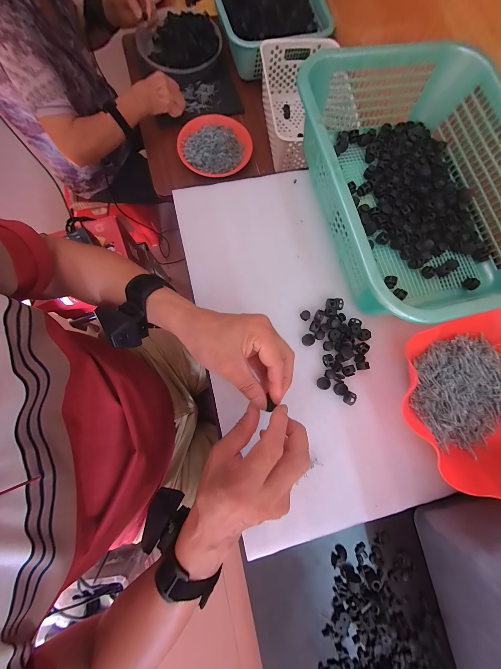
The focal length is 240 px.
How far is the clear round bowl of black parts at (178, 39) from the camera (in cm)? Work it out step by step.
Endpoints: (135, 42), (222, 42)
True size ≈ 24.8 cm
Size in pixels = 222 - 135 = 87 px
Depth = focal length × true size / size in pixels = 240 × 24.8 / 87 = 68.4 cm
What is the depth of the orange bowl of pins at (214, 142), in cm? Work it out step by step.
Endpoints: (176, 146), (253, 146)
True size ≈ 20.6 cm
Size in pixels = 253 - 176 = 77 px
Depth = focal length × true size / size in pixels = 240 × 20.6 / 77 = 64.2 cm
